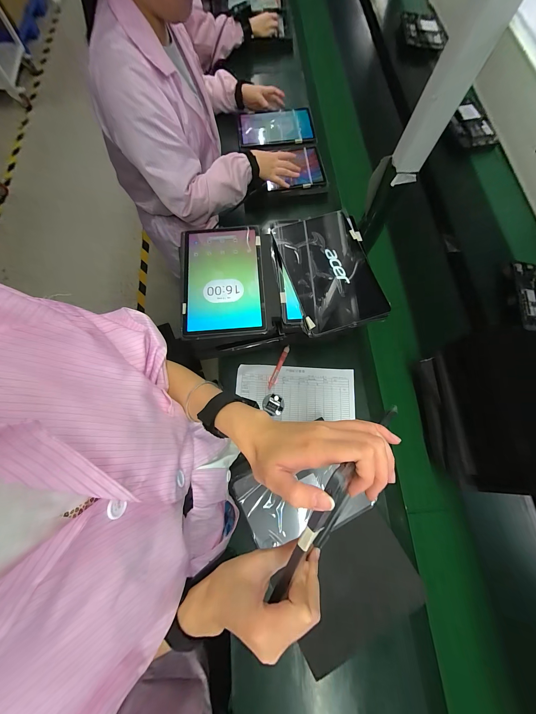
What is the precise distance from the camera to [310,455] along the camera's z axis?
0.20 metres

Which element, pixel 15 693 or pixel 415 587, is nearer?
pixel 15 693

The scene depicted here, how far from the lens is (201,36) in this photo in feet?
3.43

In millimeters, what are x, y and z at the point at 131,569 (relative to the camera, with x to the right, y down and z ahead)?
(-112, 175, 204)

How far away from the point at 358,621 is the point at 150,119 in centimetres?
113.7

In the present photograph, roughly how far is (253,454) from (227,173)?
29.84 inches

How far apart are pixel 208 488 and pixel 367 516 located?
1.121 feet

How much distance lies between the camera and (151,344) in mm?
333

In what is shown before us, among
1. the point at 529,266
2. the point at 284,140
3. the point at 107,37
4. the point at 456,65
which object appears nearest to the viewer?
the point at 456,65

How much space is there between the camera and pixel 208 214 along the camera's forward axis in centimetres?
74.5

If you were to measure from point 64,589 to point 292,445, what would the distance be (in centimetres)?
18.1

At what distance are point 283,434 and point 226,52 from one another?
5.368ft

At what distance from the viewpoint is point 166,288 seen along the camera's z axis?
5.628 feet

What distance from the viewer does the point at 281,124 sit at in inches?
34.71

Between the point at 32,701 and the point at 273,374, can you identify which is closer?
the point at 32,701

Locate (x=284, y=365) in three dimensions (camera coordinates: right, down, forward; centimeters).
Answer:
(4.3, 2.3, 63.7)

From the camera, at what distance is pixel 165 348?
1.125 feet

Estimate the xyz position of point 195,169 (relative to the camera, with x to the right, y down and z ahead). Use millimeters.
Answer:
(-196, -508, 670)

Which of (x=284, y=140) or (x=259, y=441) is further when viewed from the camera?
(x=284, y=140)

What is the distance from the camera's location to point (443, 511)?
53.8 cm

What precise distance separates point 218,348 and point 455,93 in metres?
0.56

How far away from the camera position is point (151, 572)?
22.0cm

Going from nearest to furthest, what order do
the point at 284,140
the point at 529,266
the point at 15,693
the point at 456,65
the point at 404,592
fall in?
the point at 15,693, the point at 456,65, the point at 404,592, the point at 529,266, the point at 284,140
